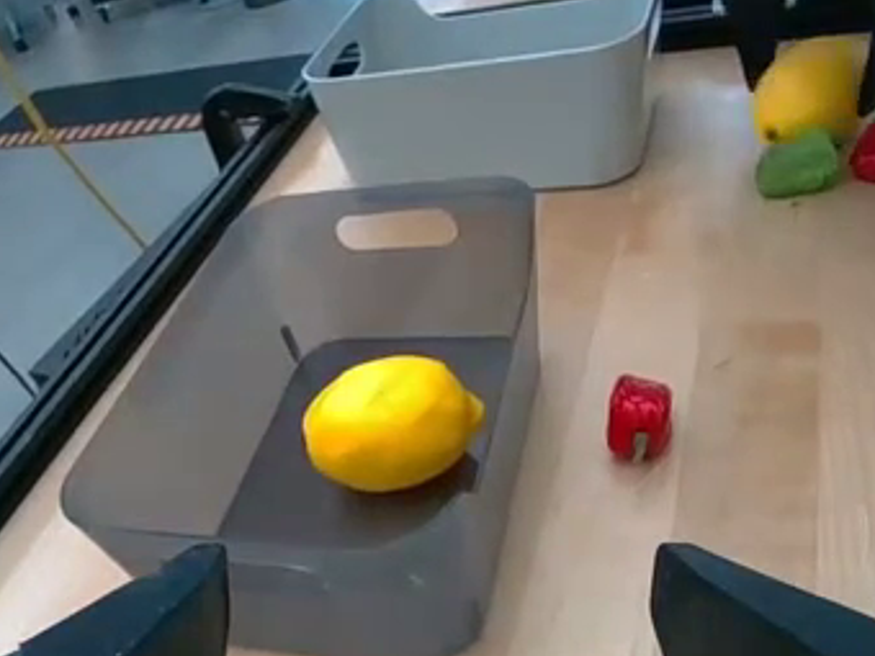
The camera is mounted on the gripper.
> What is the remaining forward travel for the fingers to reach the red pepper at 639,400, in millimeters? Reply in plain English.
Along the gripper's pointing direction, the red pepper at 639,400 lies ahead of the fingertips by 209 millimeters.
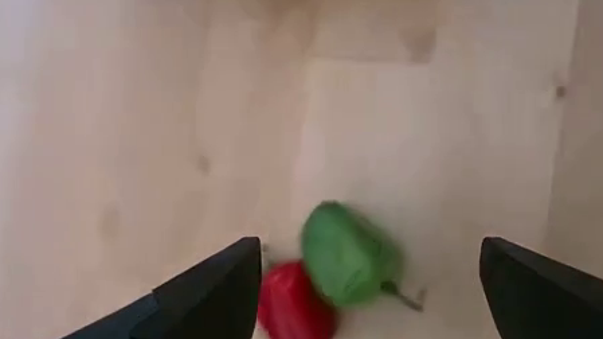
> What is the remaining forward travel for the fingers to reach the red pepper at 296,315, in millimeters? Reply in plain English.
Along the gripper's pointing direction, the red pepper at 296,315 lies ahead of the fingertips by 26 millimeters.
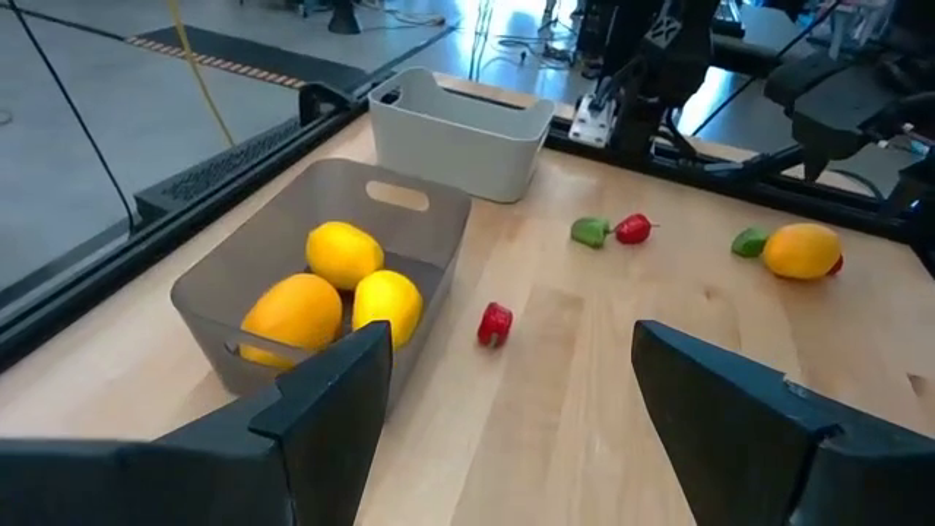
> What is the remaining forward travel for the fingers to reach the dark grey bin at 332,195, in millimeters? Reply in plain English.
Along the gripper's pointing direction, the dark grey bin at 332,195 lies ahead of the fingertips by 310 millimeters.
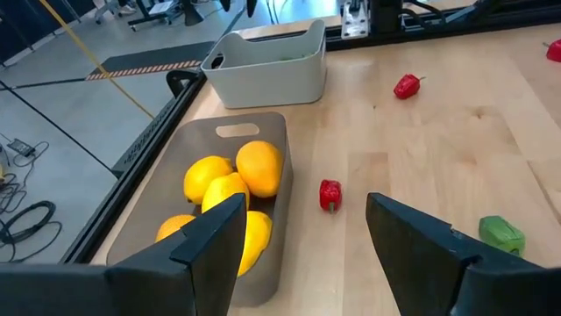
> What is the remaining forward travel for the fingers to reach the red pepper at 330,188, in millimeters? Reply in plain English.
Along the gripper's pointing direction, the red pepper at 330,188 lies ahead of the fingertips by 181 millimeters.
